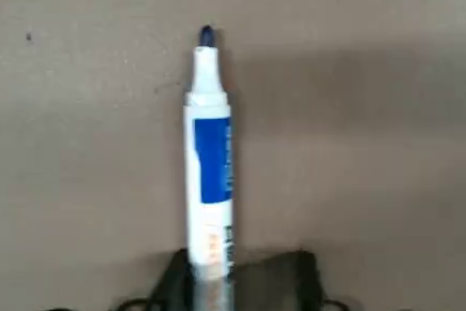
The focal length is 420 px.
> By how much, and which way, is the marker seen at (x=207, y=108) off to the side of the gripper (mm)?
10 mm to the left
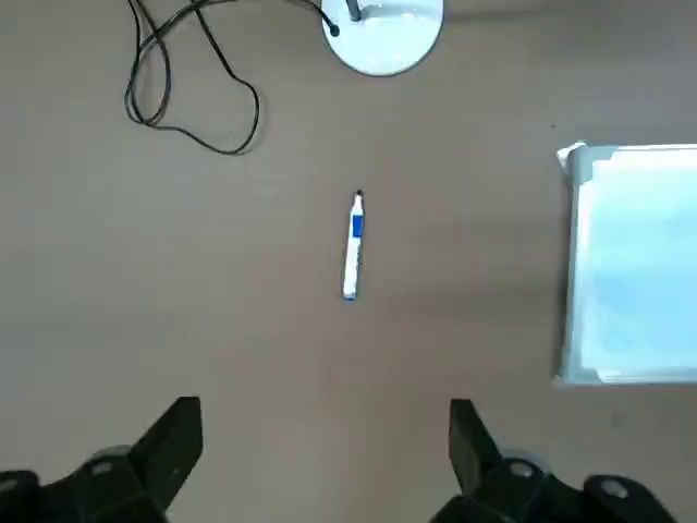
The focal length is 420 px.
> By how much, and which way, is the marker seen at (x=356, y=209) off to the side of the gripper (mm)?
10 mm to the right
